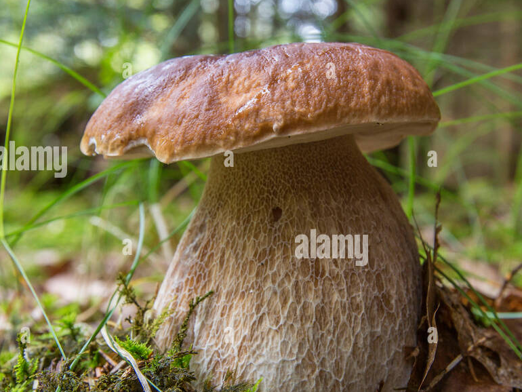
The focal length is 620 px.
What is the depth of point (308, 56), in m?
0.20
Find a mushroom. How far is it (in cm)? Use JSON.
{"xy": [285, 220], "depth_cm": 23.9}
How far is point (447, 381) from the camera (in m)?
0.24
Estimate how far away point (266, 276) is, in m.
0.23
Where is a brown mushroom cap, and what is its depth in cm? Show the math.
Location: (263, 102)
Endpoints: (91, 117), (427, 89)
Apparent span = √((427 - 91)² + (117 - 89)²) = 337 px
True span ≈ 11.0 cm
Depth = focal length × true span / apparent span = 620 × 11.0 / 337 = 20.2 cm
